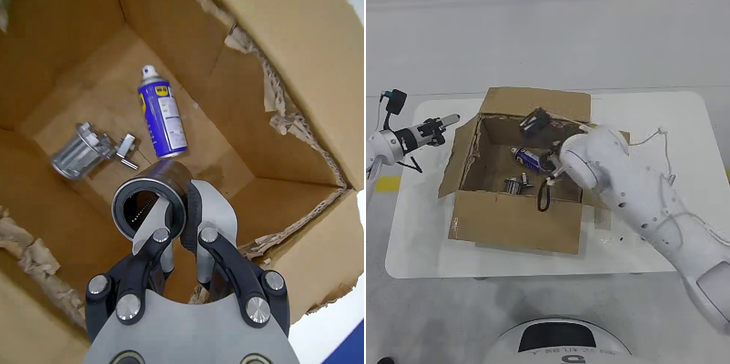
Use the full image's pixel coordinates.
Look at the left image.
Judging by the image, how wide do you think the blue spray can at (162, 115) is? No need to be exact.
2 in.

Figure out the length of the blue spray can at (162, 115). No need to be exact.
5 in.

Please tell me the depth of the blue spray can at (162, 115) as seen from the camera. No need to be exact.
9 in.

